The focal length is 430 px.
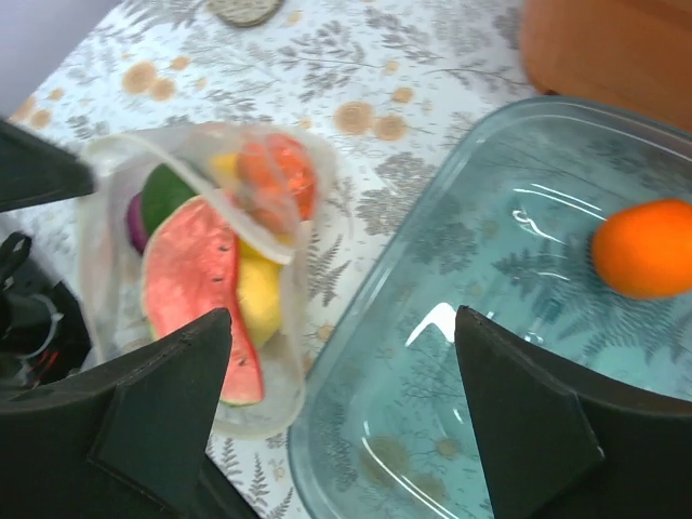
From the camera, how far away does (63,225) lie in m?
0.482

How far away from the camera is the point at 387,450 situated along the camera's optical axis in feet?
1.164

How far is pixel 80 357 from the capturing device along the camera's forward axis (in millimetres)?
434

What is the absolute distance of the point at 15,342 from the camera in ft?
1.322

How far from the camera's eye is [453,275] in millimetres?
379

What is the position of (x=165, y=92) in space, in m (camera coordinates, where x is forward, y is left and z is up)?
(0.498, 0.213, 0.203)

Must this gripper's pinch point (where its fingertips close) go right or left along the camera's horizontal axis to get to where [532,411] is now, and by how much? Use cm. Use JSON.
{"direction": "right", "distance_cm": 4.0}

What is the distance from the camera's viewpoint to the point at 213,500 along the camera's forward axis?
1.227ft

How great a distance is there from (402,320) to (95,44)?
0.526 m

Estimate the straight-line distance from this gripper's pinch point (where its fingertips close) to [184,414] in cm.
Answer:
6.1

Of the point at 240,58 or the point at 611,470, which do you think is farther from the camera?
the point at 240,58

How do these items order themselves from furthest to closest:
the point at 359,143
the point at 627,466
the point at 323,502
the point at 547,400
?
the point at 359,143 → the point at 323,502 → the point at 547,400 → the point at 627,466

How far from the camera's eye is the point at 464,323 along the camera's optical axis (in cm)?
13.9

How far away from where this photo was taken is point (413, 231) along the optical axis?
0.319 m

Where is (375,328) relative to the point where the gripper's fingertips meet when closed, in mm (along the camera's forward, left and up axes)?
(232, -28, -38)

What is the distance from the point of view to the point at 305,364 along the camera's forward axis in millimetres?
386

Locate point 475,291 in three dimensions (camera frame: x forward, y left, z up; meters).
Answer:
(0.371, -0.113, -0.024)

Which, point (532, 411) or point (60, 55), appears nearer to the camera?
point (532, 411)

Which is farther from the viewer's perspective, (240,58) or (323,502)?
(240,58)

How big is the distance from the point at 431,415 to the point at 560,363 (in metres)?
0.281

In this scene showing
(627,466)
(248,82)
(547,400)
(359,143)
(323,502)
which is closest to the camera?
(627,466)

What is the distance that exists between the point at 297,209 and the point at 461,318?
7.45 inches

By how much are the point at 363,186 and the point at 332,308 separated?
0.123m

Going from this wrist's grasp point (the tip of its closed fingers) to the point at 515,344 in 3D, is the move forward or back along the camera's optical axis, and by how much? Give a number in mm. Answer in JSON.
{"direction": "back", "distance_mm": 42}

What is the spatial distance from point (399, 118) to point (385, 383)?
0.258 metres

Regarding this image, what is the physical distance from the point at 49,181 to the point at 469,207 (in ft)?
1.056

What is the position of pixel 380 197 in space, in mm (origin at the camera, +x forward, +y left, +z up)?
(411, -33, 65)
